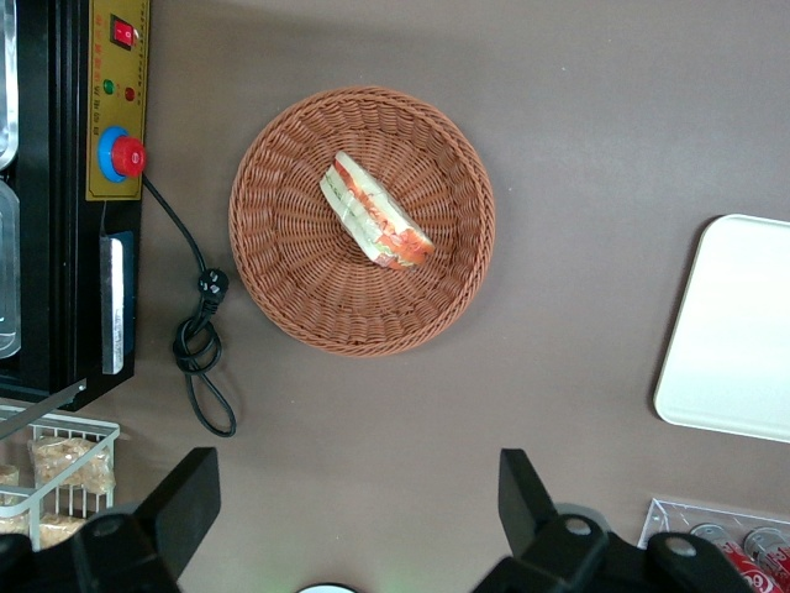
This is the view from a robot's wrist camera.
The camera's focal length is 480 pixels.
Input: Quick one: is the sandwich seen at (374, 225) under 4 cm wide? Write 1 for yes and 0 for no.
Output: 0
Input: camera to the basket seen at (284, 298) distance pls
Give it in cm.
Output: I'd say 56.9 cm.
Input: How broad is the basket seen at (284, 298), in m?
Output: Maybe 0.293 m.
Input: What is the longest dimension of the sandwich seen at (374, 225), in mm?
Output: My estimate is 143 mm.
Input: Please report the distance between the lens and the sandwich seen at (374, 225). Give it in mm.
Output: It's about 461 mm away.
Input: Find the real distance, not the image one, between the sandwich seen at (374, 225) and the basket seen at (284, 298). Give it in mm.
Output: About 170 mm apart.
